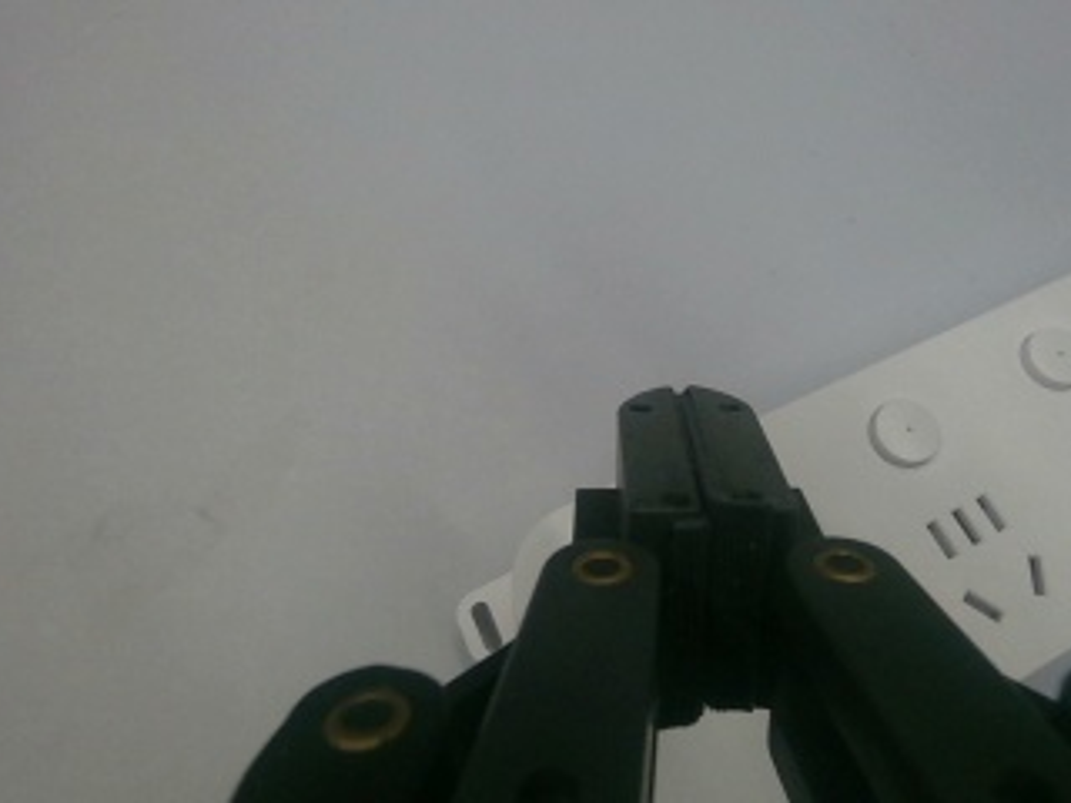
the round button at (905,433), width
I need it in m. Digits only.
0.014

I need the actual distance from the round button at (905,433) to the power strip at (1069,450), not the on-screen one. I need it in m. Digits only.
0.035

